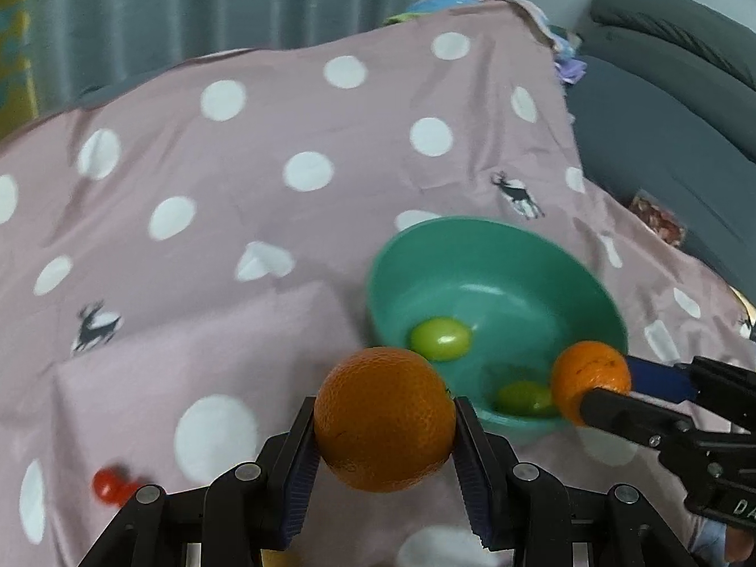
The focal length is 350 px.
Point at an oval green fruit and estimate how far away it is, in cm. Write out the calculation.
Pixel: (440, 338)
Opposite edges: (409, 339), (471, 339)
Size in pixels = 471 - 409 = 62 px
Physical size ≈ 5.0 cm
Depth = focal length × physical size / size in pixels = 350 × 5.0 / 62 = 28.2 cm
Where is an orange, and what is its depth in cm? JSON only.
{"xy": [383, 415], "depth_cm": 8.8}
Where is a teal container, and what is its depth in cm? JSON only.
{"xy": [525, 297], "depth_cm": 33.2}
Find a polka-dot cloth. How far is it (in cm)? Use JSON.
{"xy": [153, 271], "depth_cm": 32.8}
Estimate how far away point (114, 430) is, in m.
0.204
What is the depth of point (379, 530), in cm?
18.9
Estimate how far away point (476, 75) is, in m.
0.472
